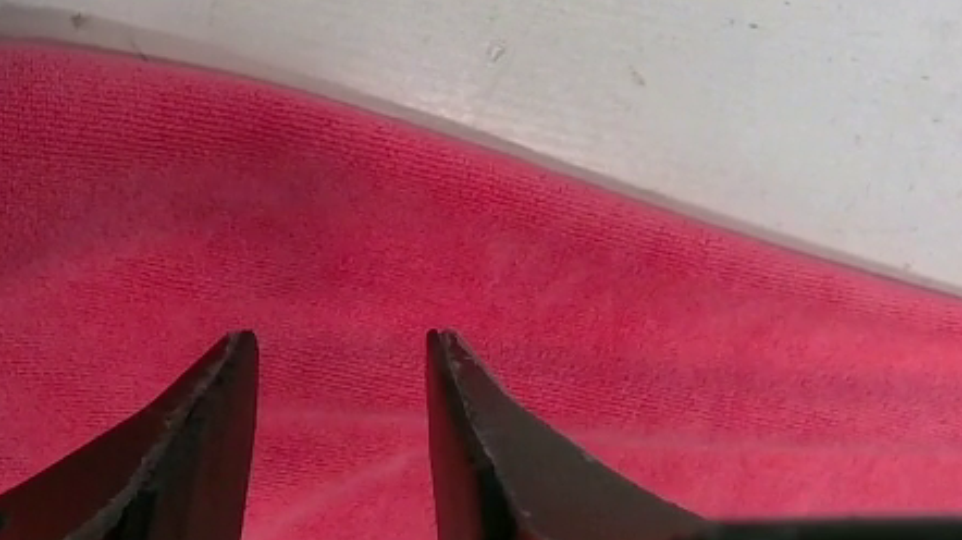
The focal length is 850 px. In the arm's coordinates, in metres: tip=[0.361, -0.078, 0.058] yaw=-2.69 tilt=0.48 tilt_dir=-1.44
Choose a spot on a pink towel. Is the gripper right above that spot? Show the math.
Pink towel: pixel (131, 210)
Spot straight below the gripper: (329, 280)
Error right in the picture ~ -0.036 m
Error up in the picture ~ 0.019 m
Picture right, in the arm's axes = (cos(yaw), sin(yaw)) = (cos(-2.69), sin(-2.69)) = (-0.900, -0.436)
Picture up, in the arm's axes = (-sin(yaw), cos(yaw)) = (0.436, -0.900)
Move = error right * picture right + error up * picture up = -0.036 * (-0.900, -0.436) + 0.019 * (0.436, -0.900) = (0.041, -0.001) m
Target = tip + move = (0.361, -0.078) + (0.041, -0.001) = (0.402, -0.079) m
Length of the move = sqrt(0.041**2 + (-0.001)**2) = 0.041 m
Lined up (within 0.02 m)? 0.041 >= 0.02, so no
